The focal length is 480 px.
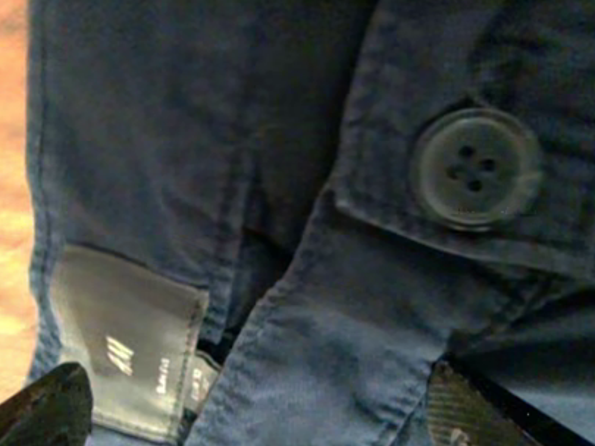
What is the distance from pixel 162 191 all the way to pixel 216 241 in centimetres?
1.4

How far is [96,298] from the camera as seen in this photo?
9.4 cm

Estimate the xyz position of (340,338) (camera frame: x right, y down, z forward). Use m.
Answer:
(0.008, 0.022, 0.093)

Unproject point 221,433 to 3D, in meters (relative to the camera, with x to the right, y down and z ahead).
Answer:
(-0.017, 0.046, 0.102)

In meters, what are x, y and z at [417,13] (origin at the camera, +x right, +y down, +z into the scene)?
(0.018, -0.031, 0.072)

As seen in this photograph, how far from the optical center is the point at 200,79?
0.260 ft

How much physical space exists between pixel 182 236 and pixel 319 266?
2.6 centimetres

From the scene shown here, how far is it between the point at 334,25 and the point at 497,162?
1.34 inches

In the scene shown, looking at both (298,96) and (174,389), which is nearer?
(298,96)

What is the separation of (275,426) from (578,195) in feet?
0.239

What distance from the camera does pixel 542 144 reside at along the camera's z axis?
3.11 inches

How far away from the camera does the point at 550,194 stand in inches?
3.20

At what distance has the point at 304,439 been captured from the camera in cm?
10.4

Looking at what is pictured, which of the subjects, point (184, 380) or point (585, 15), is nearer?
point (585, 15)

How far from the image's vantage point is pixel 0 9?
0.253 ft

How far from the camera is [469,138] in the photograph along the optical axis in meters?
0.078

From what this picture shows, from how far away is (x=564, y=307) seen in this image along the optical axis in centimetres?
8.9

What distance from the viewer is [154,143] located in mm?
83

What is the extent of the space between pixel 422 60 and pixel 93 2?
0.176 ft
